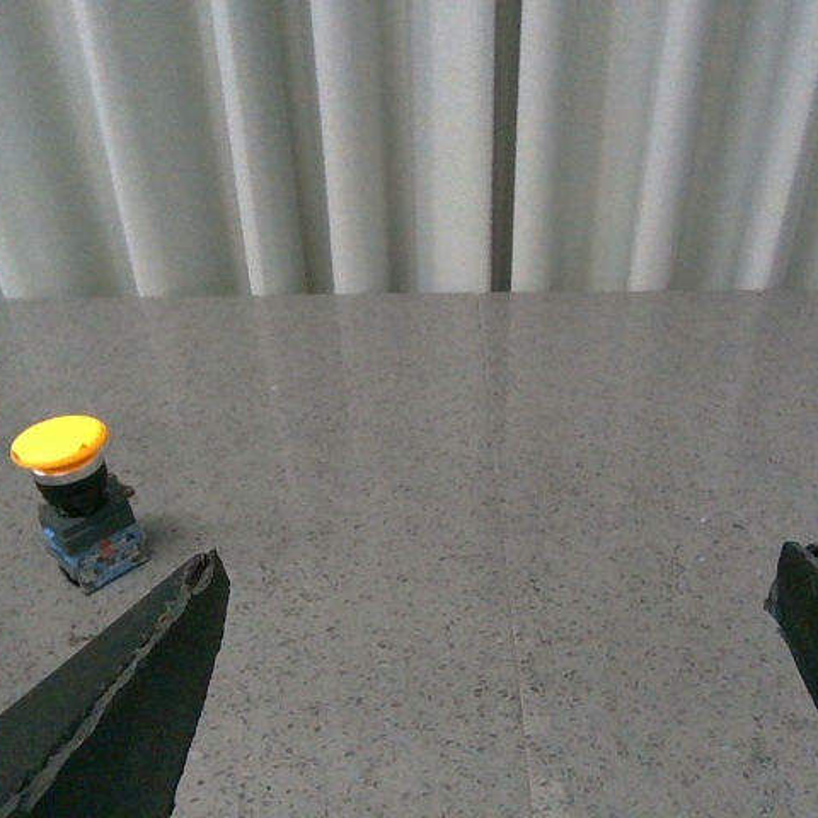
With the gripper as reference, the yellow button near <75, 496> sits to the left.
In camera coordinates, the yellow button near <75, 496> has a depth of 29 centimeters.
